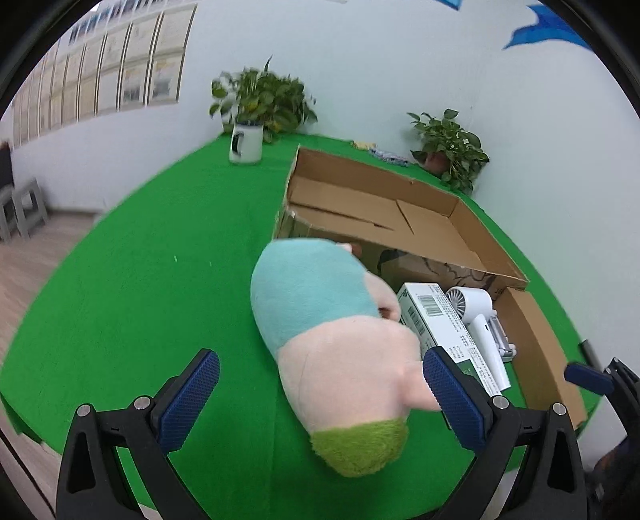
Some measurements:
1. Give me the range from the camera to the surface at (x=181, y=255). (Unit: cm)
about 30.2 centimetres
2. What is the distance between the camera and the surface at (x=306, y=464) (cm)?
about 16.0 centimetres
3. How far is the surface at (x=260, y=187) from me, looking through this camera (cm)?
about 51.2 centimetres
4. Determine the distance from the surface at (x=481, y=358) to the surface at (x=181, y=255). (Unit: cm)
about 40.3 centimetres
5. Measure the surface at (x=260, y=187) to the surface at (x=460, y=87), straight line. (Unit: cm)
about 143.5 centimetres
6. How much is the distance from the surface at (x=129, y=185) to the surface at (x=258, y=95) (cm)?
about 117.6 centimetres
